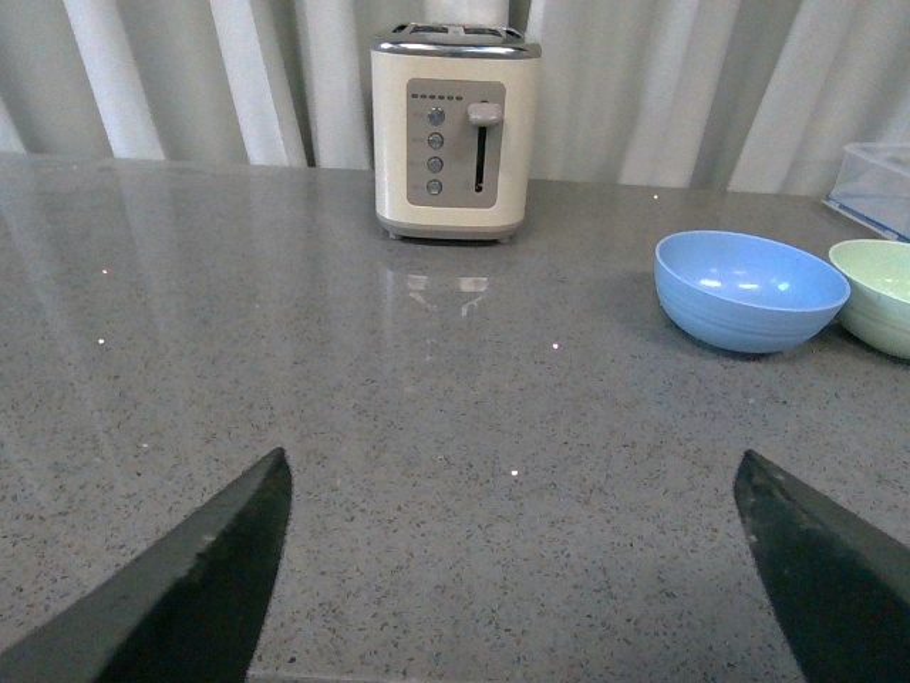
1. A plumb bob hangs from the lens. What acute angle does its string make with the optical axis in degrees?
59
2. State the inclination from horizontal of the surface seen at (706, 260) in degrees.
68
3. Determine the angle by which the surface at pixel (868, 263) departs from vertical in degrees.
29
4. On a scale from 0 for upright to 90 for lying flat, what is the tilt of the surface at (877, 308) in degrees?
20
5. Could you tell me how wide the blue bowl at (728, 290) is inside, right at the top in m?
0.127
